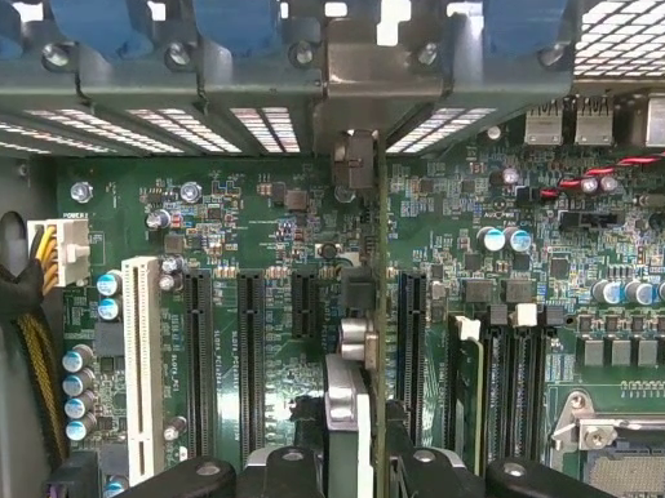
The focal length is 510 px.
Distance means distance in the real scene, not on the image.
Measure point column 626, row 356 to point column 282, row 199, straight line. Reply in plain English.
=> The distance of point column 626, row 356 from point column 282, row 199 is about 14.5 cm.
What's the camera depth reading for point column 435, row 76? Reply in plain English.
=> The distance between the lens and point column 435, row 76 is 8.6 cm.
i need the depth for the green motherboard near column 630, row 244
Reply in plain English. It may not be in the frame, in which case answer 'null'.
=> Looking through the camera, the green motherboard near column 630, row 244 is about 19.9 cm away.
